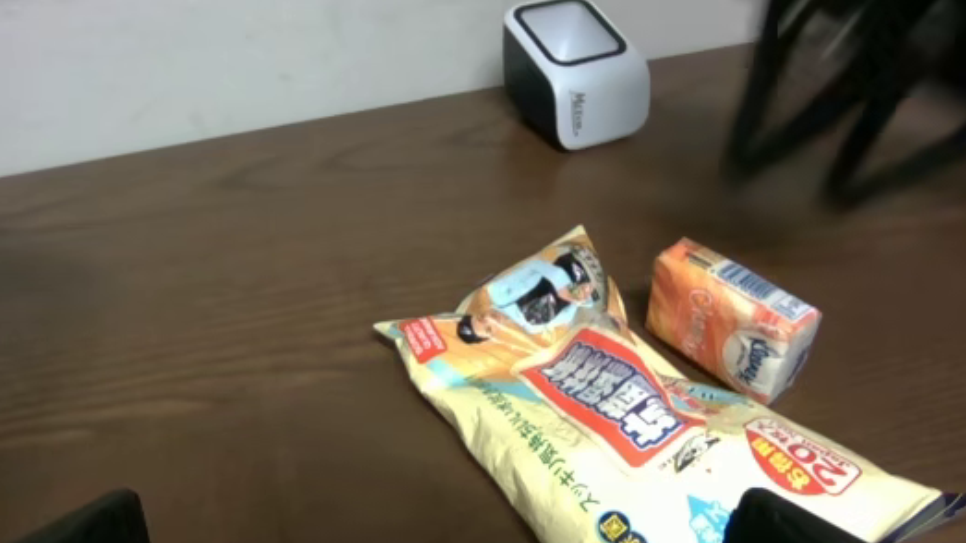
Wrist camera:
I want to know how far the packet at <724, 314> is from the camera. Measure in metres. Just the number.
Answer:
0.274
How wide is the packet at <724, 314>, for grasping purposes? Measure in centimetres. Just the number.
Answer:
5.2
